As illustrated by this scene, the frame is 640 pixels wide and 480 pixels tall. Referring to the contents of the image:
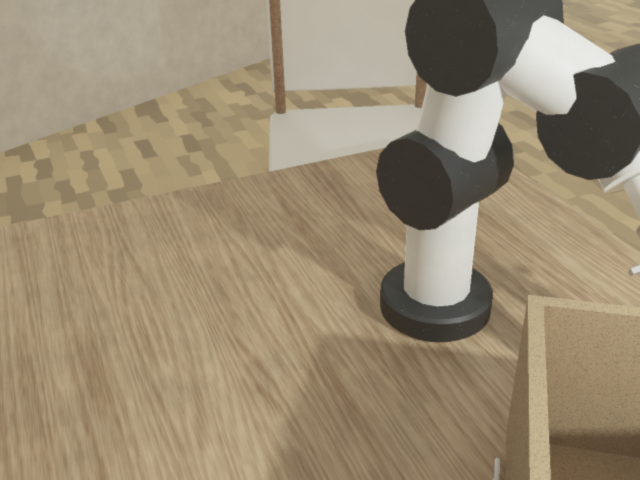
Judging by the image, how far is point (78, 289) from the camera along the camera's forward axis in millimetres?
957

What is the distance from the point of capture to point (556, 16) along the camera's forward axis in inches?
26.83

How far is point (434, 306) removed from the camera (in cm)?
84.9

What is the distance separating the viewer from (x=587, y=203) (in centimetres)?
241.4

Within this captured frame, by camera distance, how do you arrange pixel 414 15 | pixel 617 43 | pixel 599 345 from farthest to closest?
pixel 617 43 > pixel 414 15 > pixel 599 345

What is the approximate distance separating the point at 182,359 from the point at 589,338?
0.448m

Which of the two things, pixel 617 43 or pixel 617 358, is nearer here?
pixel 617 358

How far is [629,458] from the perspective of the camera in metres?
0.691

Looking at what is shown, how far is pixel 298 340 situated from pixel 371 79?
3.955 ft

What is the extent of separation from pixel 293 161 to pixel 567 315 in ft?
3.708

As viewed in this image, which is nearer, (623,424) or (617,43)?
(623,424)

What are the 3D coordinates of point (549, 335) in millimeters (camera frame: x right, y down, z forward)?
(205, 85, 641)

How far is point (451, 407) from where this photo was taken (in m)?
0.758

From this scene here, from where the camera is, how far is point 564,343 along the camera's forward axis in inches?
25.26

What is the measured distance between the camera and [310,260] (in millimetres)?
1002

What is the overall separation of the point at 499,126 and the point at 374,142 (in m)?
0.993

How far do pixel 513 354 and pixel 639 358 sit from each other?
20.5 centimetres

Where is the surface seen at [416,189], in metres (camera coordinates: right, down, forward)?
(0.103, -0.054, 0.763)

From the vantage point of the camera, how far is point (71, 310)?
919 mm

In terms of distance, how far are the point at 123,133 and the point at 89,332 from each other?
7.464ft

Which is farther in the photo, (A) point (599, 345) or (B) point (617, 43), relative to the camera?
(B) point (617, 43)

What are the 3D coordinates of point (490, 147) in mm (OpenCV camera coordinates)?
(183, -99, 769)

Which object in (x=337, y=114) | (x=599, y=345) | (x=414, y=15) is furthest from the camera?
(x=337, y=114)
